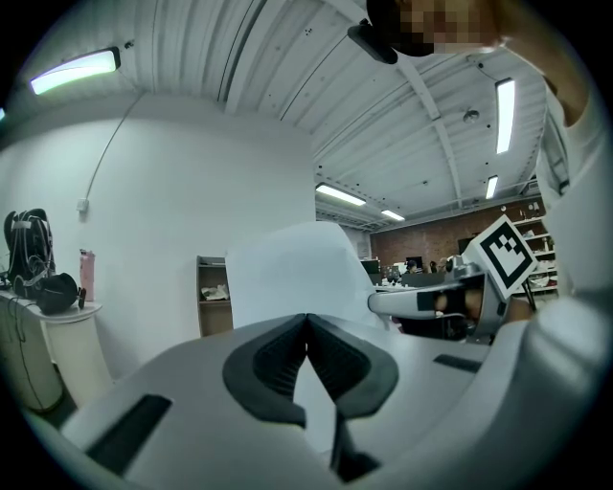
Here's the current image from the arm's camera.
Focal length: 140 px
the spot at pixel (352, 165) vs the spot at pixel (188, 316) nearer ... The spot at pixel (188, 316)
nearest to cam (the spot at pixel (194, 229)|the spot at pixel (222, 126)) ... The spot at pixel (194, 229)
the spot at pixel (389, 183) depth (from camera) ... 2.67 m
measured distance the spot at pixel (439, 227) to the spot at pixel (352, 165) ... 3.90 m
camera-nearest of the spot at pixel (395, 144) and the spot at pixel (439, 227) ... The spot at pixel (395, 144)
